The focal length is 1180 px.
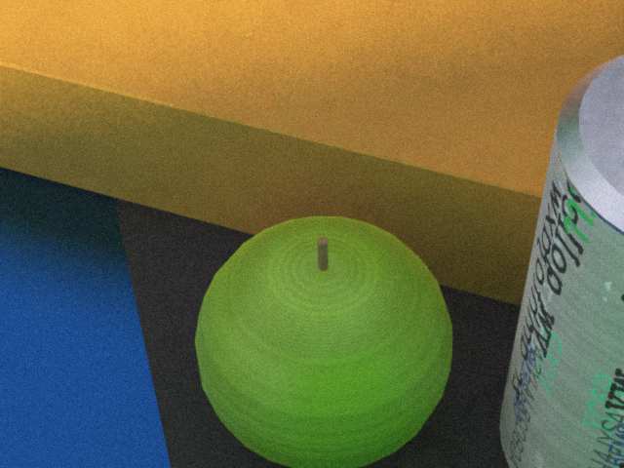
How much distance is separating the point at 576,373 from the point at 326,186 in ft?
0.376

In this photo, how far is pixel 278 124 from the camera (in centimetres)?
34.9

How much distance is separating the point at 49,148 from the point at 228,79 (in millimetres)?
71

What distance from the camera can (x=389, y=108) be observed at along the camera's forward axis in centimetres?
35.3

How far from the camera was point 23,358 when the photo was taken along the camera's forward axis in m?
0.357

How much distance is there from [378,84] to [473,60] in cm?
3.2

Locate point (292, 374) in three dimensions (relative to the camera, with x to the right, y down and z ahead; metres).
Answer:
(-0.005, 0.034, 0.287)

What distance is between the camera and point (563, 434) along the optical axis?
28.7 cm

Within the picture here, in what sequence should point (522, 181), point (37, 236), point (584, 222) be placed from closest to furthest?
point (584, 222)
point (522, 181)
point (37, 236)

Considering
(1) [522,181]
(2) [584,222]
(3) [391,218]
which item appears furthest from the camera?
(3) [391,218]

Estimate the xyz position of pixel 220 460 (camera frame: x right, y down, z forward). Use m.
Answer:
(-0.026, 0.064, 0.332)

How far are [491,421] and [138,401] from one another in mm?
103

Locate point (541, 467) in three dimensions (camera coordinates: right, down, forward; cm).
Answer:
(5.9, 6.0, 30.4)

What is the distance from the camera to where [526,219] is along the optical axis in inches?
13.29

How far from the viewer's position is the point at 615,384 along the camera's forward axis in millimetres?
262

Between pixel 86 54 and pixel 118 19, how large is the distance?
0.019 metres

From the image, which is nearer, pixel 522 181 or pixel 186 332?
pixel 522 181

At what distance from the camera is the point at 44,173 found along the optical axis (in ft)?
1.323

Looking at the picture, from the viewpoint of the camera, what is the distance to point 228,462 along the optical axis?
332 mm

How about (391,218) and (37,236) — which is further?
(37,236)

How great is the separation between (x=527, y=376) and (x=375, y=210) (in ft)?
0.279

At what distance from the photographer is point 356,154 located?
0.342m
